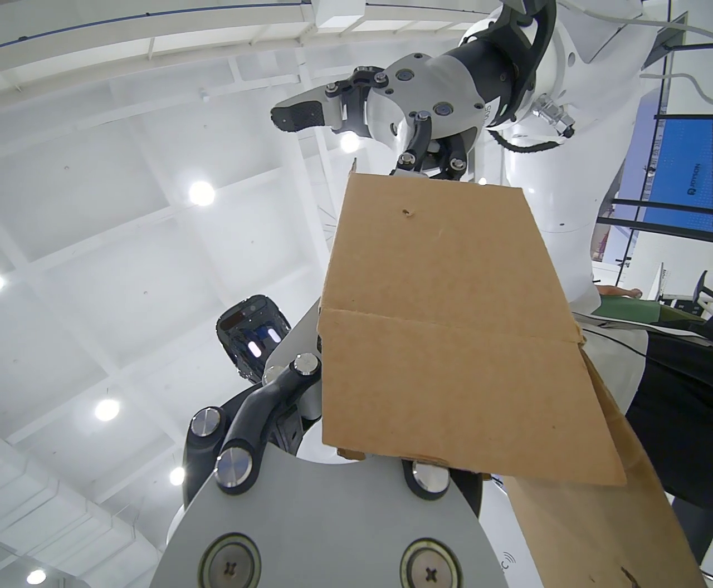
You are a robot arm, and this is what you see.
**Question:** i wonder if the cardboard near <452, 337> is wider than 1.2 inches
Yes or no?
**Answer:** yes

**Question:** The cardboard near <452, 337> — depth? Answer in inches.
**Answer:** 2.9 inches

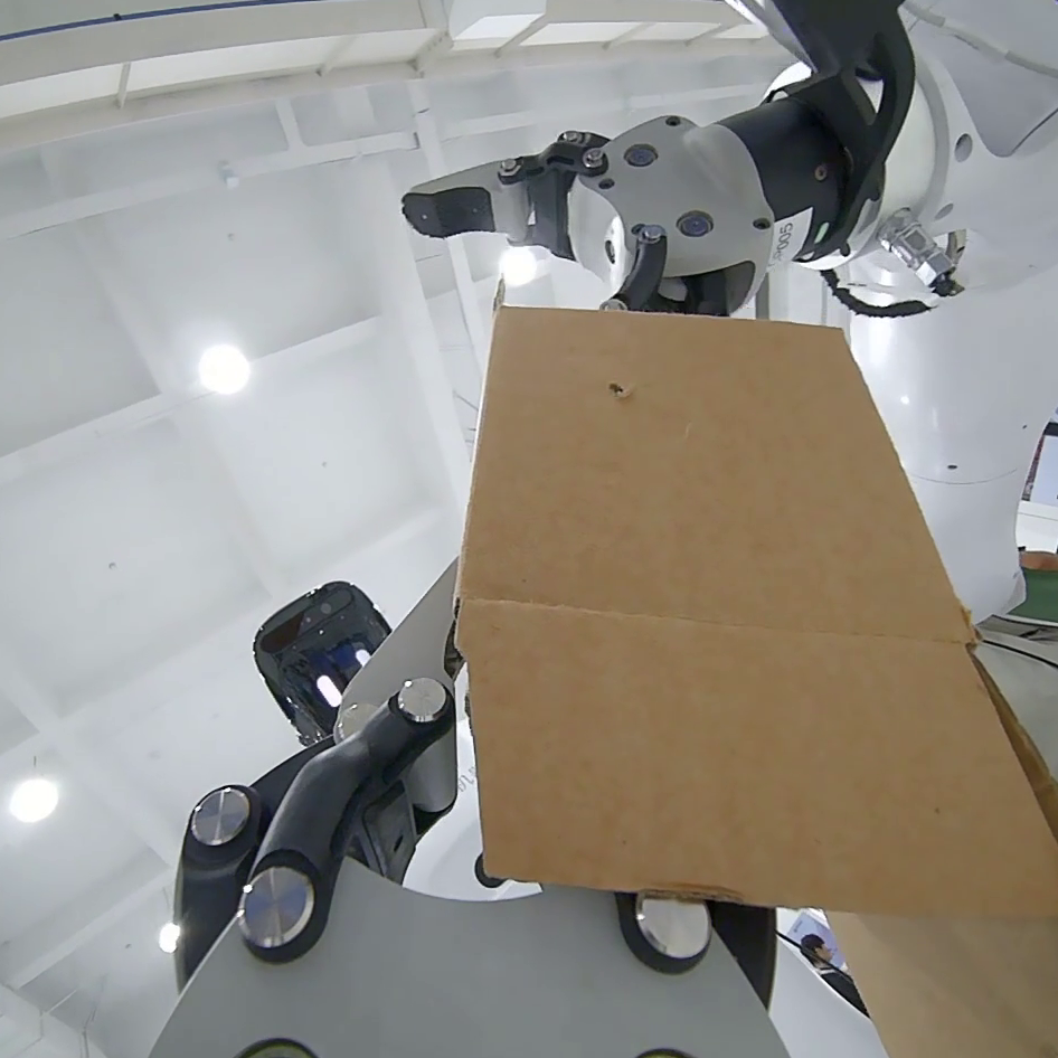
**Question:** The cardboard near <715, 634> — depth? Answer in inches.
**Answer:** 2.9 inches

